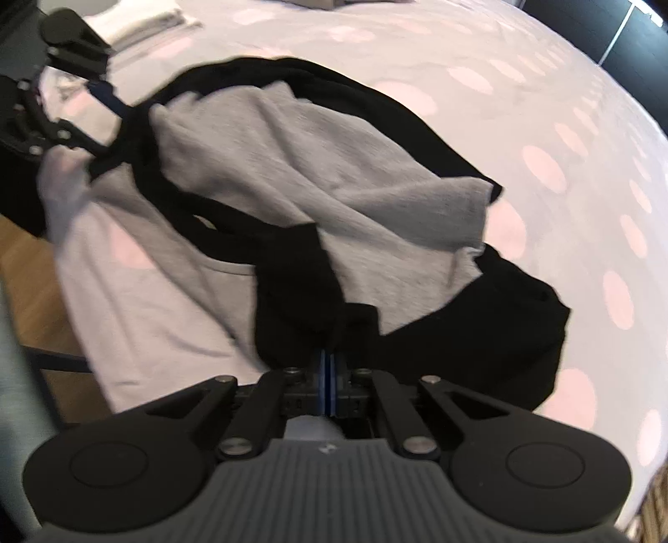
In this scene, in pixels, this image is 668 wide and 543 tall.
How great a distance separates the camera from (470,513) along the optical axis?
36mm

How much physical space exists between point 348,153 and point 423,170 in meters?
0.065

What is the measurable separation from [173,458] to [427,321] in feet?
0.568

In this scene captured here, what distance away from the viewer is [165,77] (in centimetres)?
29.6

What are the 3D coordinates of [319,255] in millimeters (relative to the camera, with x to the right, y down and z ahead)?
(-6, -15, 182)

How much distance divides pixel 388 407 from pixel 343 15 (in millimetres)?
587

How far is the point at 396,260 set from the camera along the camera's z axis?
0.706 feet

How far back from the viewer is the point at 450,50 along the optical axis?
384mm

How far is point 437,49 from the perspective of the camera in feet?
1.234

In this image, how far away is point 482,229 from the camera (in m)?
0.193

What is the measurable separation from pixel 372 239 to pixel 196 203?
0.129 meters

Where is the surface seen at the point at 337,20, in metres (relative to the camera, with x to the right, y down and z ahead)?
(0.015, -0.432, 0.383)

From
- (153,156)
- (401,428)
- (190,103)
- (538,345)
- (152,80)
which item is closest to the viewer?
(401,428)

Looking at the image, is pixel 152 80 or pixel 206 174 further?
pixel 152 80

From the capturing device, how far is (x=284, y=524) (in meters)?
0.036

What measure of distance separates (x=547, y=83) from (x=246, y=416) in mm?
710

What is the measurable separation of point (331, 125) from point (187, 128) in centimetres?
11.9

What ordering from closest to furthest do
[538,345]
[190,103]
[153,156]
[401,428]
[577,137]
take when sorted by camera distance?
[401,428], [538,345], [153,156], [190,103], [577,137]

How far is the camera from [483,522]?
1.32 inches

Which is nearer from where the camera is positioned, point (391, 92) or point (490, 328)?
point (490, 328)

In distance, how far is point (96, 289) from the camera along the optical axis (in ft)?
0.644

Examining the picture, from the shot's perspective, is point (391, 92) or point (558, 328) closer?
point (558, 328)

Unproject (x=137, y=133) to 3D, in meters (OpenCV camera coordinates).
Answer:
(-0.157, -0.122, 0.202)
